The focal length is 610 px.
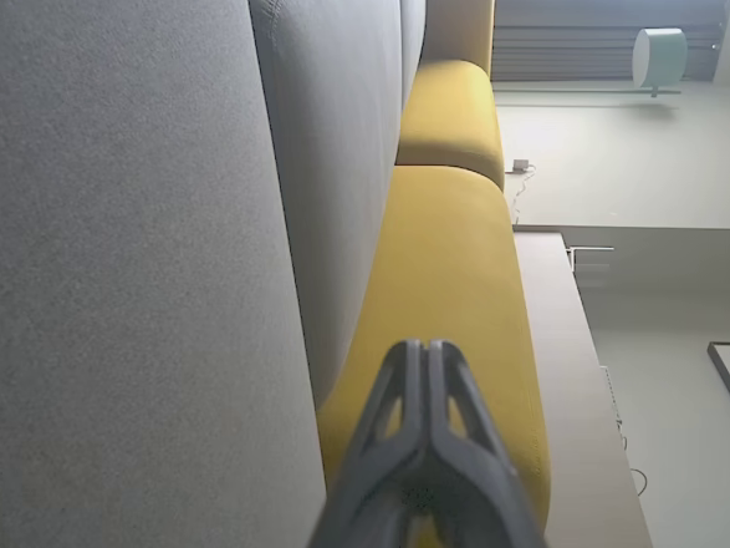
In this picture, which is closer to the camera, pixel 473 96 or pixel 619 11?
pixel 473 96

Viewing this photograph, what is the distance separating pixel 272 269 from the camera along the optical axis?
44.0 cm

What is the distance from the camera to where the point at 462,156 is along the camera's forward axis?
1.893m

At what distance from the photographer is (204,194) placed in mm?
314

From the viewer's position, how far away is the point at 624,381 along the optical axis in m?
1.813

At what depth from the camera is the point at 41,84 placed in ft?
0.647

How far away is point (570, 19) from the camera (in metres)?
3.622

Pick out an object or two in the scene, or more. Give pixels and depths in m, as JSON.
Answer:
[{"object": "wooden shelf", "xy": [593, 427], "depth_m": 1.276}]

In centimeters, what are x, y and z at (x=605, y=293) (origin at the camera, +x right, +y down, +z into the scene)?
(90.1, 7.1, 220.9)

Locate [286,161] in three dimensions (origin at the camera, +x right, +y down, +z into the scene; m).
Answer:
(-0.081, -0.119, 0.660)

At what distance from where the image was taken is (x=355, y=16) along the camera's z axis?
0.891 m

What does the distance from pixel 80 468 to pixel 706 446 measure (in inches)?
69.26

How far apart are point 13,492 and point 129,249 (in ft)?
0.317

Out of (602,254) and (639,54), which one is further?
(639,54)

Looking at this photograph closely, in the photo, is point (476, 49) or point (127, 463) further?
point (476, 49)

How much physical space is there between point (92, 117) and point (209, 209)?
10.1 centimetres

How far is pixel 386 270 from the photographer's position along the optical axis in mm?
1270

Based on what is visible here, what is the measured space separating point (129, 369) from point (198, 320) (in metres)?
0.062
